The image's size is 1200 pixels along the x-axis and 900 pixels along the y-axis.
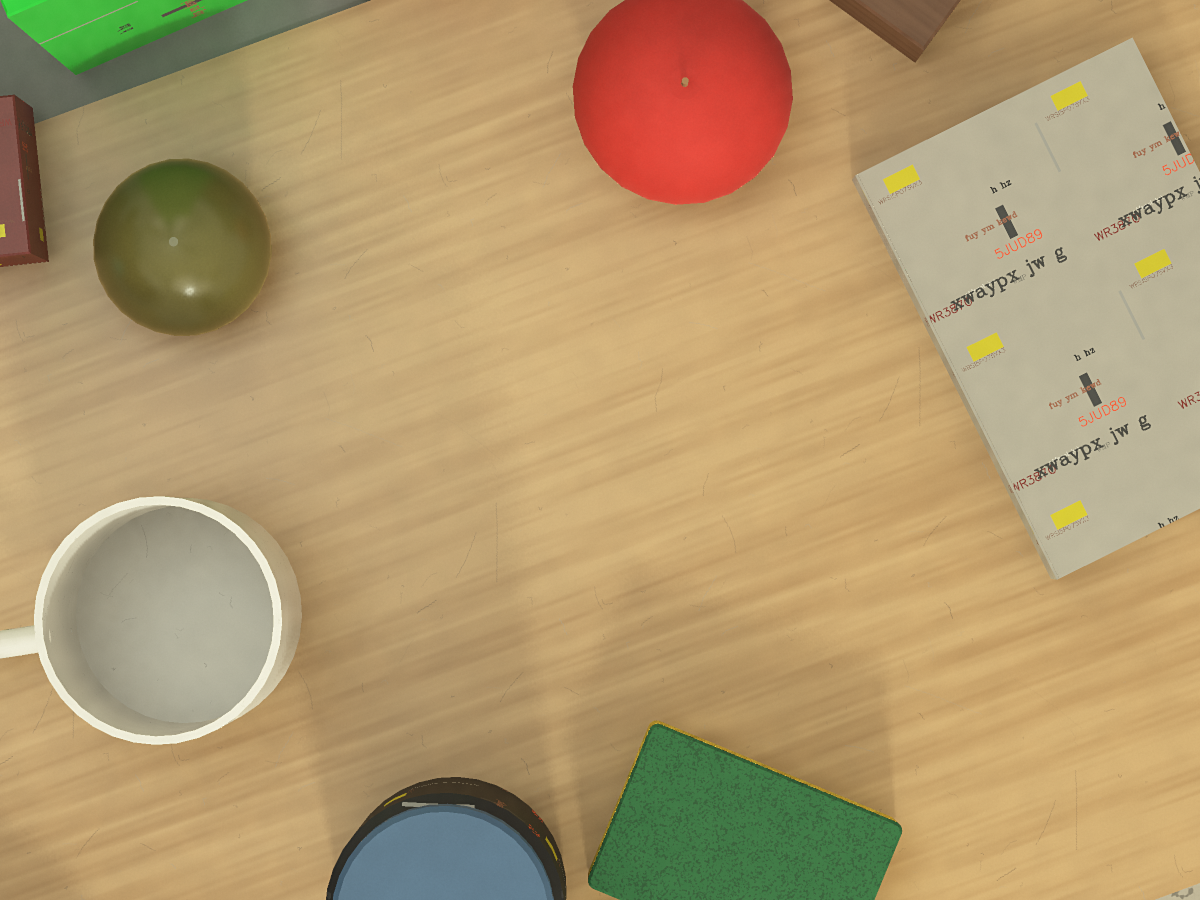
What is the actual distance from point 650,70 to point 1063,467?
0.220 metres

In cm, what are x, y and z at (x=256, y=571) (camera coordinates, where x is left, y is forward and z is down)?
(13.1, 160.4, 4.6)

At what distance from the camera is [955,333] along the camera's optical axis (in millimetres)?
1587

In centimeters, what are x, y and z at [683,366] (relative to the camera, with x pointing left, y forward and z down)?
(-3.2, 160.9, -3.2)

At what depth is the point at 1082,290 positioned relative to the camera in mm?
1588

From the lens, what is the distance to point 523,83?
1.611m

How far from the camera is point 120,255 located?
1.550m

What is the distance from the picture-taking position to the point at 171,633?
1603mm

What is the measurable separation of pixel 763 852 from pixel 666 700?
74mm

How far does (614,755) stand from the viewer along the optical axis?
1.607 metres

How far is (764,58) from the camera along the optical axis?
1.547 meters

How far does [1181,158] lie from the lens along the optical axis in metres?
1.588

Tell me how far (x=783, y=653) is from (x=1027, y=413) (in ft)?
0.430

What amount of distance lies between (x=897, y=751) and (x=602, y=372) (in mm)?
184
